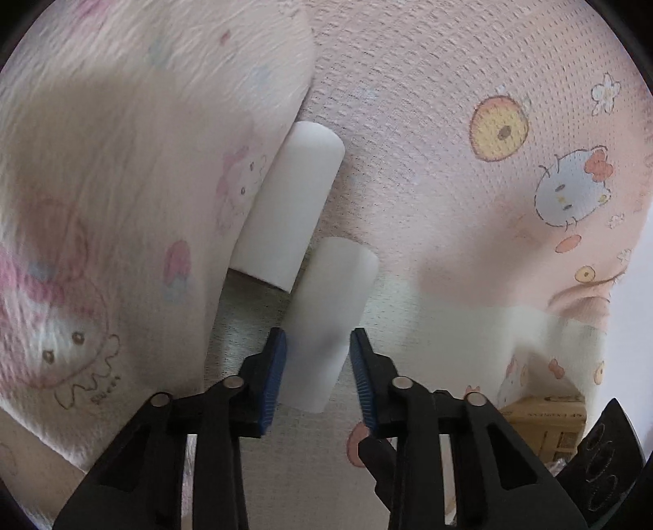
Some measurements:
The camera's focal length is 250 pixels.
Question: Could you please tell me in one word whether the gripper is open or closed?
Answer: Open

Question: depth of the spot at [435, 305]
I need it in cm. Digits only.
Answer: 23.8

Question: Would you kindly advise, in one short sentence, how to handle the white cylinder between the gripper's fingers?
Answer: Grip it gently around its sides and lift it slowly so it doesn't slip or roll.

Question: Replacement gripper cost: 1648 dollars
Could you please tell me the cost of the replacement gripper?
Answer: 1648 dollars

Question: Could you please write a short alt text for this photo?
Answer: A black two-fingered gripper reaches toward white cylindrical objects lying among pink cartoon-print fabrics.

